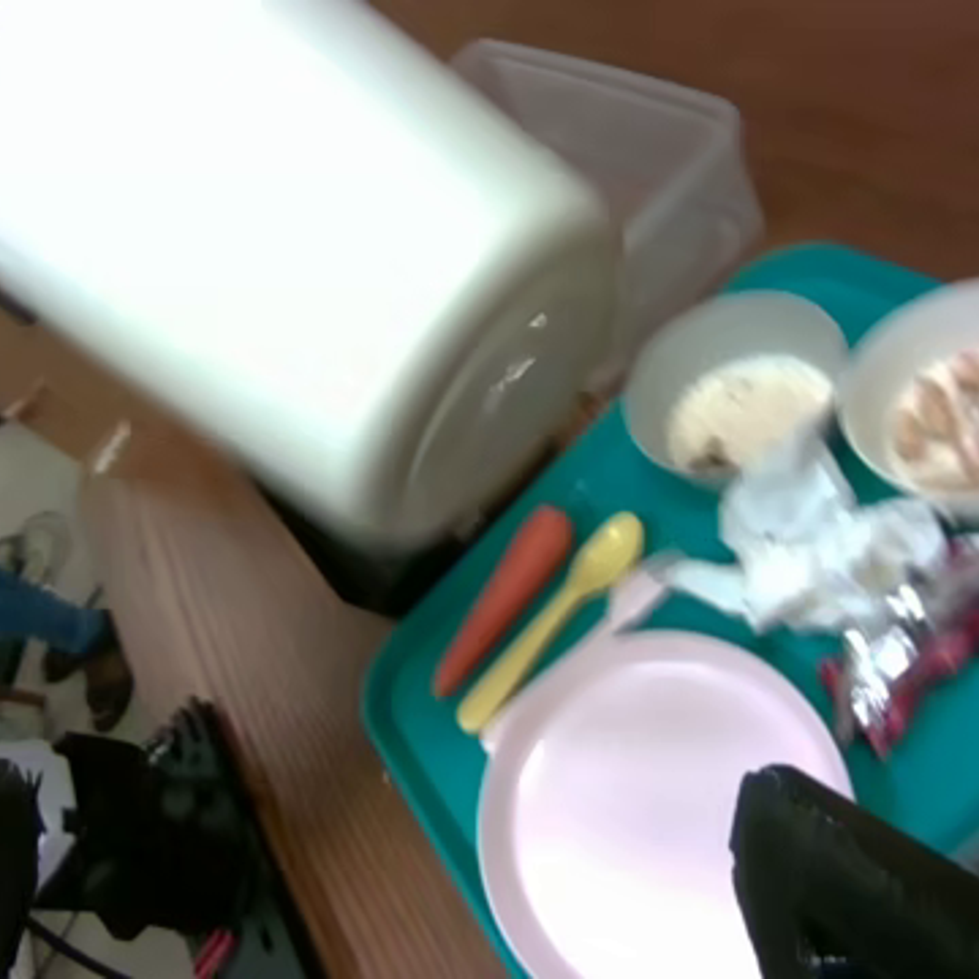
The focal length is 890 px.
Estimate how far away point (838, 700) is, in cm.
39.5
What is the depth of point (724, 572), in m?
0.462
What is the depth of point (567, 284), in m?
0.114
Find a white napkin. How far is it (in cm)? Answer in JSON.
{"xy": [822, 547], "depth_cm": 42.0}
